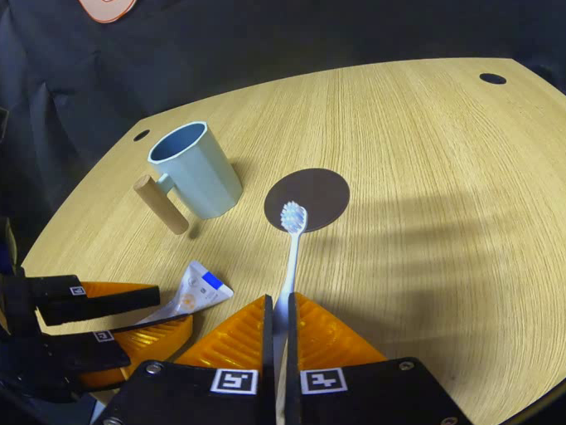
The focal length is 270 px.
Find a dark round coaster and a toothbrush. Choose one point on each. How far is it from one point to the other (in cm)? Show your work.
Dark round coaster: at (312, 187), depth ≈ 26.2 cm
Toothbrush: at (293, 213), depth ≈ 17.6 cm
Gap across the image ≈ 3.1 cm
Depth gap = 26.2 - 17.6 = 8.6 cm
Straight-line distance = √(gap across the image² + depth gap²) = √(3.1² + 8.6²) = 9.1 cm
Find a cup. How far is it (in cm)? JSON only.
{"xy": [186, 158], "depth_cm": 22.9}
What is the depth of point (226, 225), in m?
0.264
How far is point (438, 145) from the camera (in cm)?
24.6
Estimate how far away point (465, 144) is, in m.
0.232
